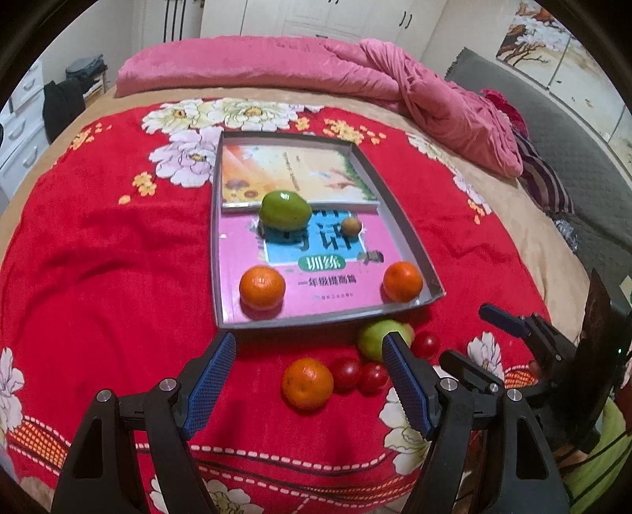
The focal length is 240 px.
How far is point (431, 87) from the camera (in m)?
0.487
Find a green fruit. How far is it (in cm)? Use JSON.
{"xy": [284, 211], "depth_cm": 23.3}
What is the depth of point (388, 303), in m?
0.240
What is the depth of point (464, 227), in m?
0.357
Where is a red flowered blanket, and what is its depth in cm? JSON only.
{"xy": [106, 280], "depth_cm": 18.4}
